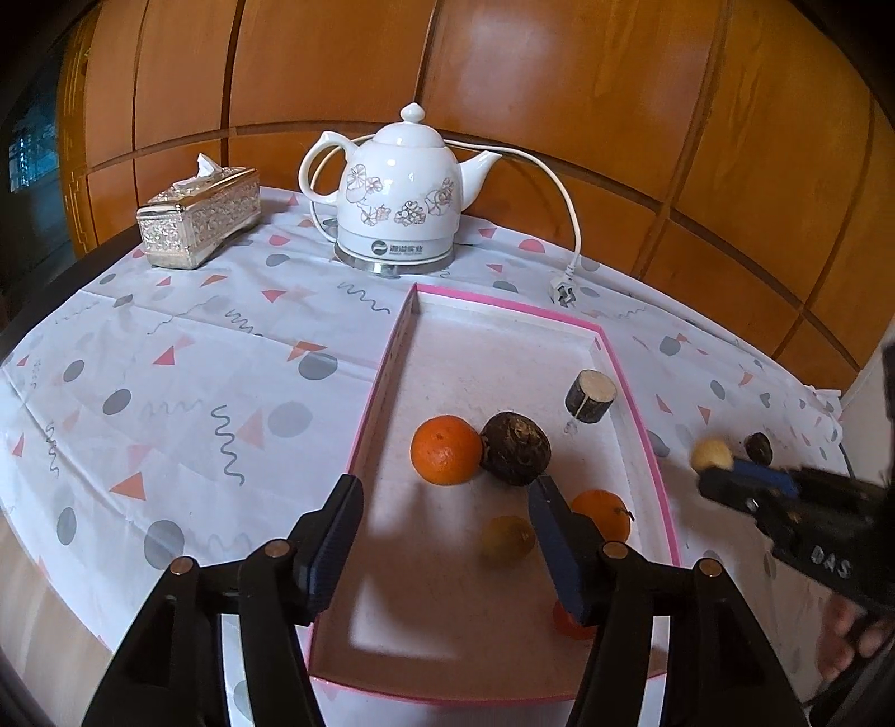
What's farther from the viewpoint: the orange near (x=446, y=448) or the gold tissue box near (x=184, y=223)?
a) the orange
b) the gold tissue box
b
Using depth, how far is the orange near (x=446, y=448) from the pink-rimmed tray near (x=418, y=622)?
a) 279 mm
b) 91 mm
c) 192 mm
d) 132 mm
b
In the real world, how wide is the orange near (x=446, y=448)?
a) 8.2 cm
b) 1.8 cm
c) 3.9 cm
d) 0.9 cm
c
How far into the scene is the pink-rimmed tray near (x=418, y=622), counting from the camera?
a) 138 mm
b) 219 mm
a
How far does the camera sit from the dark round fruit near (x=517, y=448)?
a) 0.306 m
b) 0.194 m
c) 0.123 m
b
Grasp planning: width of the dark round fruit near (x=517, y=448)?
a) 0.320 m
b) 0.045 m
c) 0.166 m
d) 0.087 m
b
